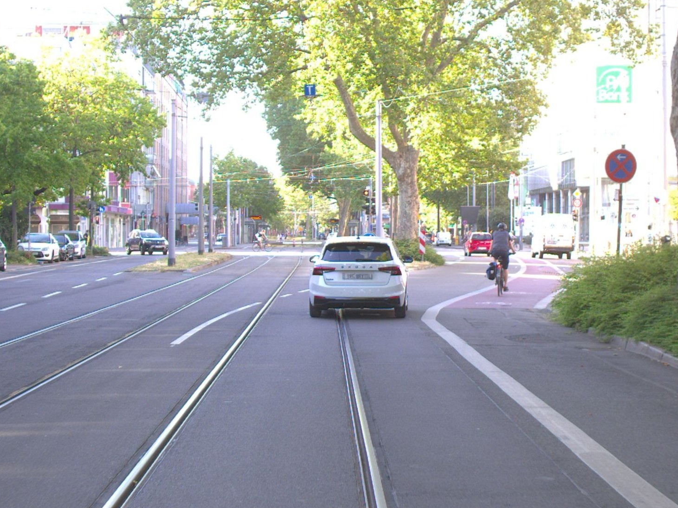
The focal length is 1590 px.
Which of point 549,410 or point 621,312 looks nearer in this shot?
point 549,410

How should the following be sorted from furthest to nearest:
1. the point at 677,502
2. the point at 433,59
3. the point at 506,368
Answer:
the point at 433,59 > the point at 506,368 > the point at 677,502

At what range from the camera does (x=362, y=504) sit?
8.88 m

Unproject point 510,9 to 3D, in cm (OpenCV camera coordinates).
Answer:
(688, -973, 6359)

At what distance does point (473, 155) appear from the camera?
7961 cm

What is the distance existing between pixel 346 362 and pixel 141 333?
219 inches

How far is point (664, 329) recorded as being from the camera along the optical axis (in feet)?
66.3

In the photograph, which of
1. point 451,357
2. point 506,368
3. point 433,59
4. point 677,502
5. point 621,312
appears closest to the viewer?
point 677,502

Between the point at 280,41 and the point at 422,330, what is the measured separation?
152 feet

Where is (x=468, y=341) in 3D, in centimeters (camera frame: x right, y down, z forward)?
(176, 118, 2161)

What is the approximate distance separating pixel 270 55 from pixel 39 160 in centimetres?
1242

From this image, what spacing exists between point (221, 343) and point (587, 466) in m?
10.9

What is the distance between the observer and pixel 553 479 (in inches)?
387

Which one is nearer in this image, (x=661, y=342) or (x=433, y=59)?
(x=661, y=342)

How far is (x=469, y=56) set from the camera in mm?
76737

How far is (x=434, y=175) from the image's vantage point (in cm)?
7860

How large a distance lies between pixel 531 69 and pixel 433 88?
5.29 m

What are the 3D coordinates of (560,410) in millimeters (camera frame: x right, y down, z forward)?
(1896, 1331, 13610)

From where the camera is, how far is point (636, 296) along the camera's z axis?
74.3 ft

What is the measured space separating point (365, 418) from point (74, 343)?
337 inches

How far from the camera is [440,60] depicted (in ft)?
230

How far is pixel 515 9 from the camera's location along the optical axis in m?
69.2
